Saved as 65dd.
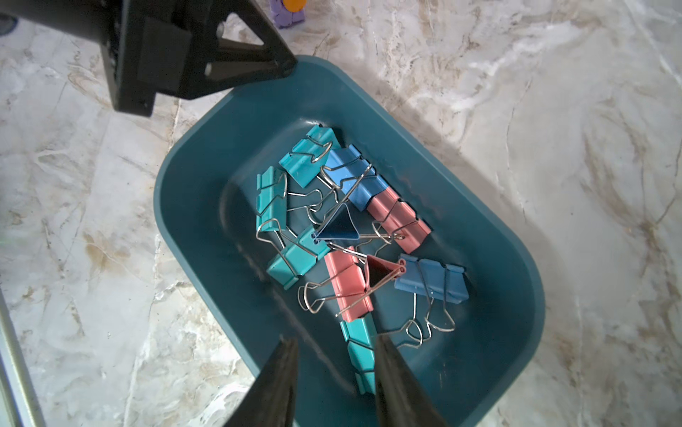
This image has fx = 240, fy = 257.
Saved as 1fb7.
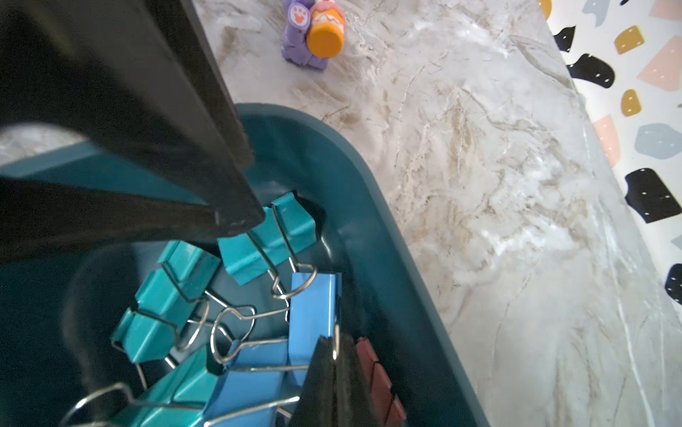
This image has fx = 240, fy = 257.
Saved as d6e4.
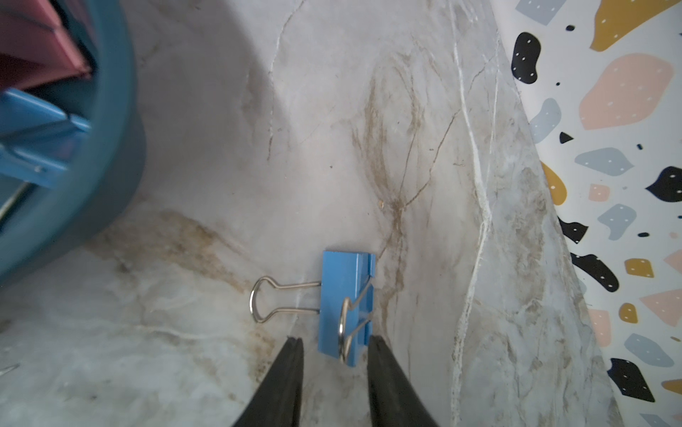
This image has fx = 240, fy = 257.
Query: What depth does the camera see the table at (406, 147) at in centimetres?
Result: roughly 17.4 cm
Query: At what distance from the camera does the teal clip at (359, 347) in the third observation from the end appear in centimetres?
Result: roughly 18.7 cm
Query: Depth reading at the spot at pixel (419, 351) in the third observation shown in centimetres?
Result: roughly 16.5 cm
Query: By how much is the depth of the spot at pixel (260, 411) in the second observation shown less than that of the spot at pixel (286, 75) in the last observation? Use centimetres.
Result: 4.3 cm
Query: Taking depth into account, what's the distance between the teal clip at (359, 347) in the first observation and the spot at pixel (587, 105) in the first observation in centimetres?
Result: roughly 28.3 cm
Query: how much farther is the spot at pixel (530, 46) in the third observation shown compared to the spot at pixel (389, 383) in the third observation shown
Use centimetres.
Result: roughly 19.0 cm
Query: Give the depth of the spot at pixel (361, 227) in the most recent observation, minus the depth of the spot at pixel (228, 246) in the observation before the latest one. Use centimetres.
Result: 2.5 cm
